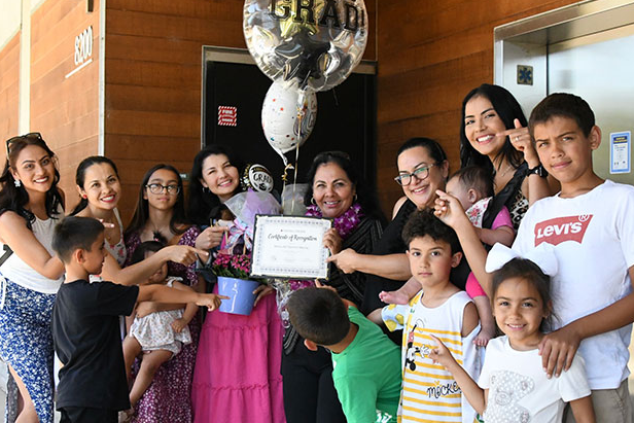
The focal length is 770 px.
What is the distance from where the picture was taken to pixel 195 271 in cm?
334

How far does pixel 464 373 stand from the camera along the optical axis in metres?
2.17

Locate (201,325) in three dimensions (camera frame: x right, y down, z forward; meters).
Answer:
(-0.54, 0.53, 3.59)

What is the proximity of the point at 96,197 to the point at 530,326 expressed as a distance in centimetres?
214

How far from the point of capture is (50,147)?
532 centimetres

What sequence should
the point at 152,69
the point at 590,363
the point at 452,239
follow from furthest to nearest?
1. the point at 152,69
2. the point at 452,239
3. the point at 590,363

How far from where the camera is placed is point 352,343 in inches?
97.6

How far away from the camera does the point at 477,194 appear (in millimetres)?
2479

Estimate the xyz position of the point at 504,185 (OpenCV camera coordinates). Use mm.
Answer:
(597, -82, 2443)

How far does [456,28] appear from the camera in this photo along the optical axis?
14.3 feet

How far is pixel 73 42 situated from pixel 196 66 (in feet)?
2.88

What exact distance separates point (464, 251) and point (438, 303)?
0.75 ft

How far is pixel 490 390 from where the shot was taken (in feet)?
6.56

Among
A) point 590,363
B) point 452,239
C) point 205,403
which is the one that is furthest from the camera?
point 205,403

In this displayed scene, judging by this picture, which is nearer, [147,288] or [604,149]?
[147,288]

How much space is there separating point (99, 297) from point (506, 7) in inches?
100

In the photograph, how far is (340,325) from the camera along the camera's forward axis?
7.86 ft

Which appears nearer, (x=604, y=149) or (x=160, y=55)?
(x=604, y=149)

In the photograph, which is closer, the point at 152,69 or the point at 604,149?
the point at 604,149

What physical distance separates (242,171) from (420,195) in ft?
3.58

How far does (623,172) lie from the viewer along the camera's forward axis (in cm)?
353

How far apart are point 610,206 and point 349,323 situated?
2.96 feet

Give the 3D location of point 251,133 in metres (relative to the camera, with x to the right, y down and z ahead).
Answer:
(-0.40, -0.48, 4.74)
